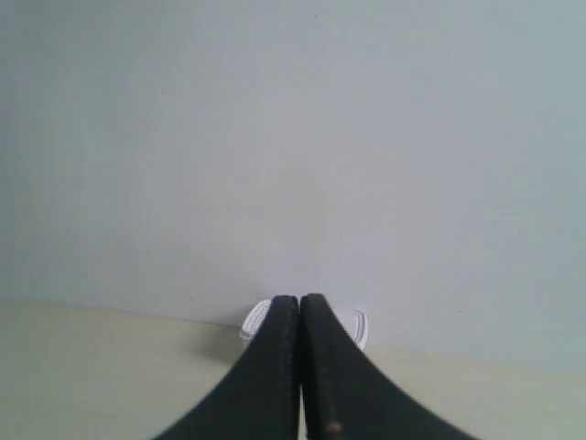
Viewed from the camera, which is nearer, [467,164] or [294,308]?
[294,308]

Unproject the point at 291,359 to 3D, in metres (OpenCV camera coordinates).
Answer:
(0.000, 0.030, 0.086)

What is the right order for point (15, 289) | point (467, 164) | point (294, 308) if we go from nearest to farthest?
point (294, 308), point (467, 164), point (15, 289)

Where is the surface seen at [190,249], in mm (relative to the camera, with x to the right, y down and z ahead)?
(-178, 84, 798)

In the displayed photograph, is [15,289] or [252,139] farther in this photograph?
[15,289]

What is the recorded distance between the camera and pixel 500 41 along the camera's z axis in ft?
2.01

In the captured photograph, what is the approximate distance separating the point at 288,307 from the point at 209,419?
0.04 metres

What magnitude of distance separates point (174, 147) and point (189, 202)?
96 mm

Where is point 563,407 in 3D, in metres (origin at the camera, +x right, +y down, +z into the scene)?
(0.369, 0.279, 0.617)

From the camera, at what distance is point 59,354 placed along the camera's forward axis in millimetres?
716

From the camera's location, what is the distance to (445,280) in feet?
2.32

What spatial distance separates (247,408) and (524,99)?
663 millimetres

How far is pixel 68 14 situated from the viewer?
2.406 ft

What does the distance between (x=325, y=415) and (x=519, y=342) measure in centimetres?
75.2

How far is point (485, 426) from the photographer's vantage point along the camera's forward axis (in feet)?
1.88

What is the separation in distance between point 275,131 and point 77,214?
408 millimetres

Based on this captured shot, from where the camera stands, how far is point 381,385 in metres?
0.07

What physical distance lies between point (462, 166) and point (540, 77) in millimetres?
151

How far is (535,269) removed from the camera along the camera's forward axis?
0.67 meters

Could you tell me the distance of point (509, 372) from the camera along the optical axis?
70.0 centimetres

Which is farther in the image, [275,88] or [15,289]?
[15,289]

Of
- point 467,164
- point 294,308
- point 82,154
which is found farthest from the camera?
point 82,154

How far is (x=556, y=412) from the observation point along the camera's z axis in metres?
0.61
